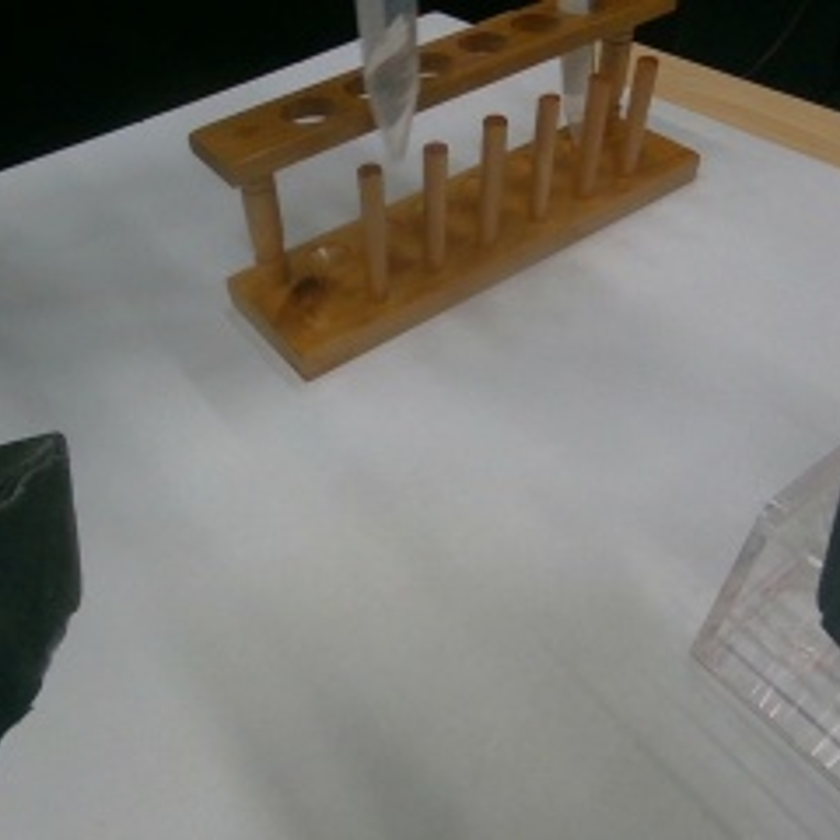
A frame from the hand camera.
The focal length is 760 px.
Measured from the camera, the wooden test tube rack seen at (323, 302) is 32 centimetres away.
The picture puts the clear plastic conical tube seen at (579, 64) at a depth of 35 centimetres.
